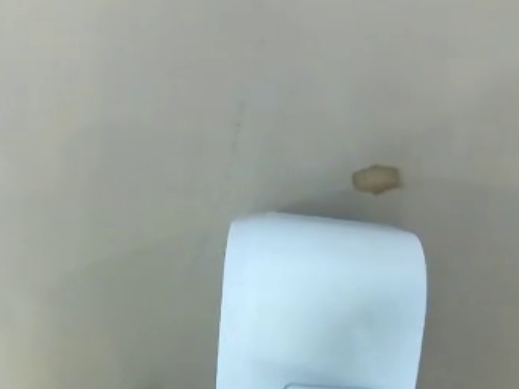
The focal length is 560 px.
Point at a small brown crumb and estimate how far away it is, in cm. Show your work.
Pixel: (373, 179)
Edges: (352, 179), (399, 179)
Size in pixels = 399 − 352 = 47 px
True size ≈ 1.6 cm
Distance from the camera = focal length × true size ÷ size in pixels = 560 × 1.6 ÷ 47 = 19.1 cm
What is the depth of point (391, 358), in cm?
12.1
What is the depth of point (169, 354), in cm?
20.1
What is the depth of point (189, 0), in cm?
18.3
